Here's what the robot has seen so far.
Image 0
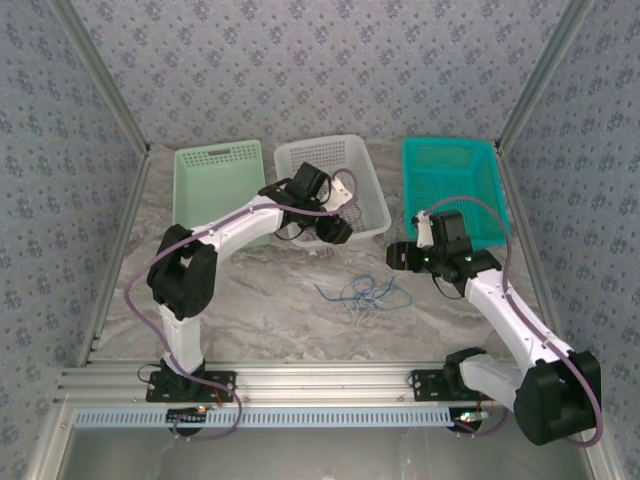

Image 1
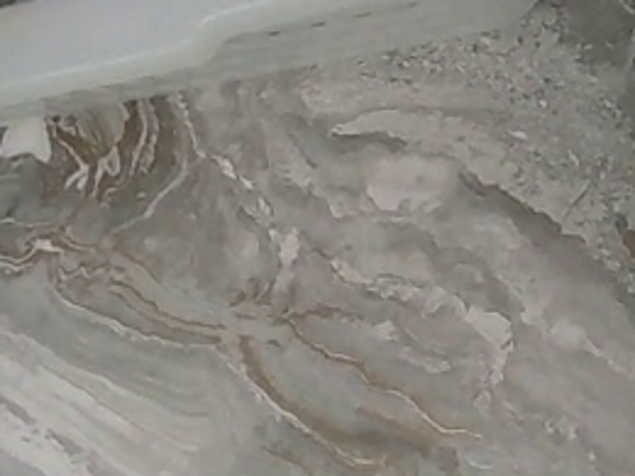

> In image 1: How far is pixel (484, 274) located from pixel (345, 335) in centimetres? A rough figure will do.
4 cm.
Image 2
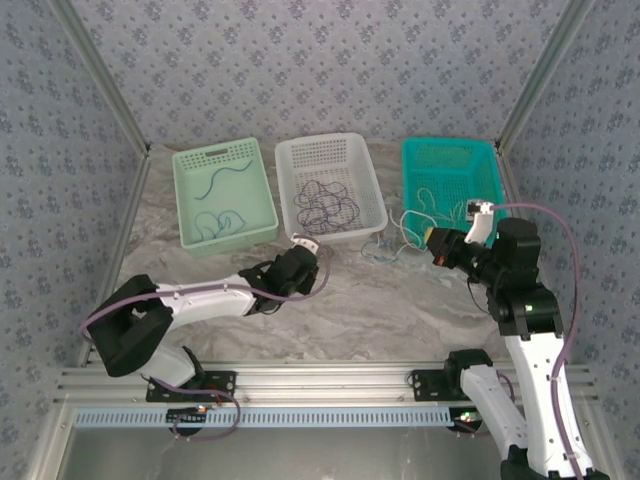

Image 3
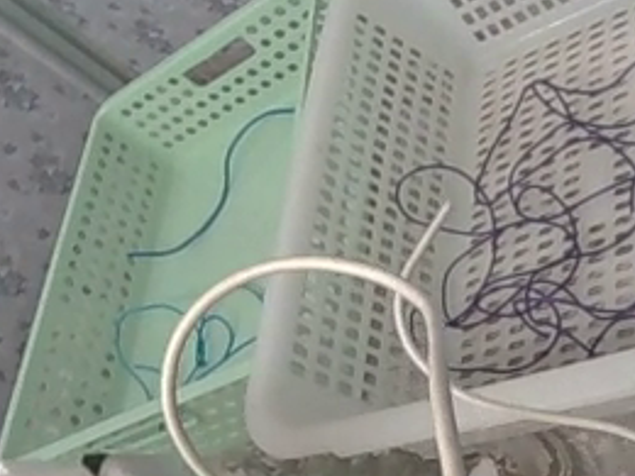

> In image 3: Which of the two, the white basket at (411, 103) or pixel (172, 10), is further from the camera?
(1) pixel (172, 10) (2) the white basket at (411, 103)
(1)
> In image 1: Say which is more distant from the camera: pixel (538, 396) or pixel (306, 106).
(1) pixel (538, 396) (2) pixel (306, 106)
(2)
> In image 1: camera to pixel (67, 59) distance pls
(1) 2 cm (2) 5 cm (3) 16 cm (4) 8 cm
(3)
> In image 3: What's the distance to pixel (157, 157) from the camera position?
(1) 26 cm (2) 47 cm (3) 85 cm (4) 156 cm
(3)
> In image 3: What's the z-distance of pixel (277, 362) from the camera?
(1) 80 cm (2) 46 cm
(2)
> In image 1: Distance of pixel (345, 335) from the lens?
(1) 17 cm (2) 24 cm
(2)
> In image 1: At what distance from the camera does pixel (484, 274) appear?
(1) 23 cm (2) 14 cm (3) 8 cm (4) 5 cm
(1)
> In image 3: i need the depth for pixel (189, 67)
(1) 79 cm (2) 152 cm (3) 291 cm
(1)
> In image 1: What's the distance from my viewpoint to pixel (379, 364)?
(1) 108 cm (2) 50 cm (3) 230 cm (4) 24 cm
(4)
